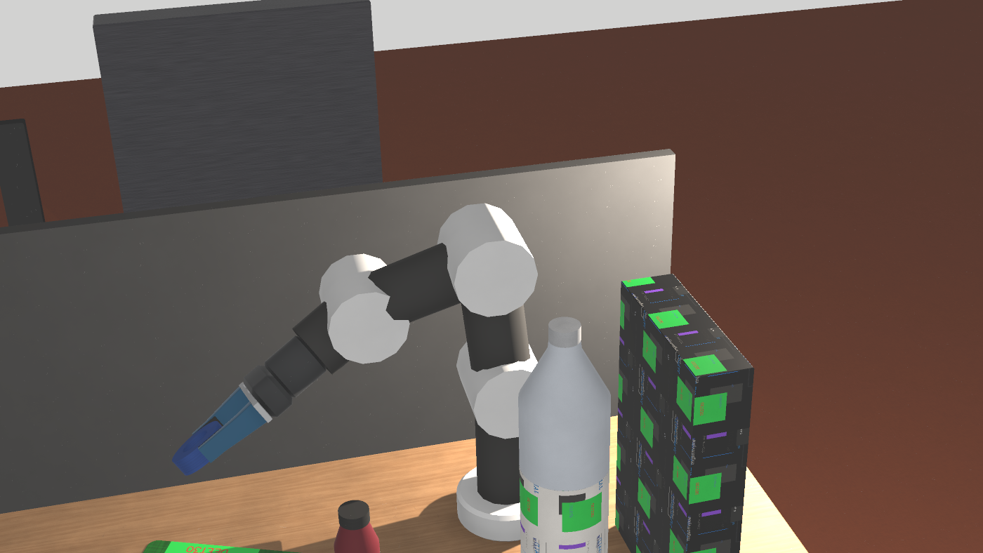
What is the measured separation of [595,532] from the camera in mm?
1284

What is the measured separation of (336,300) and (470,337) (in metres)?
0.141

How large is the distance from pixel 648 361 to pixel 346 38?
2.469m

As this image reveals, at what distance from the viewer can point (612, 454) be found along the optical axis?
61.70 inches

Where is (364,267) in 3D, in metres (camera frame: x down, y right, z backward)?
(-0.009, -0.133, -1.379)

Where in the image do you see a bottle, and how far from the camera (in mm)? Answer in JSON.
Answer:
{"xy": [564, 449], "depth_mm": 1226}

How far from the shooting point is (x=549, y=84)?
5.230 m

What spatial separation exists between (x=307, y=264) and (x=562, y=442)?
0.515 meters

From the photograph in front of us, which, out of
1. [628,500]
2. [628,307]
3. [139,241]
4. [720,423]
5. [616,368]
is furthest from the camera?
[616,368]

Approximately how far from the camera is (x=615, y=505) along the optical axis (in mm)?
1479

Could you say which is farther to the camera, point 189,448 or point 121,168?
point 121,168

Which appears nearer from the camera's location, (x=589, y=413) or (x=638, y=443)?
(x=589, y=413)

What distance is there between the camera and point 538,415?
1.220 m

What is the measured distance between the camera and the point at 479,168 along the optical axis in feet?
14.711

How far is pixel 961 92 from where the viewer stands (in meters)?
5.040

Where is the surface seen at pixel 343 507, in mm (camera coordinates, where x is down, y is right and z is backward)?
(222, -142, -1269)

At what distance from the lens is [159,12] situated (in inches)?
136.73

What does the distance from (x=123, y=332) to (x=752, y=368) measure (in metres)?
0.802
